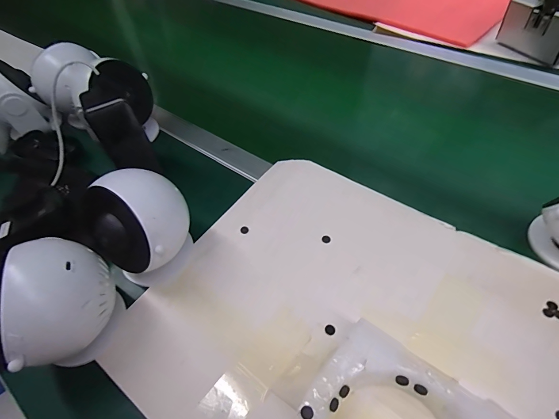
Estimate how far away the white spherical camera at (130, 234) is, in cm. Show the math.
Edge pixels: (140, 168), (140, 285)
Physical size: about 12.5 cm
Apparent size = 285 - 168 = 117 px
Focal length: about 340 px
Distance from the camera = focal length * physical size / apparent size = 340 * 12.5 / 117 = 36.3 cm
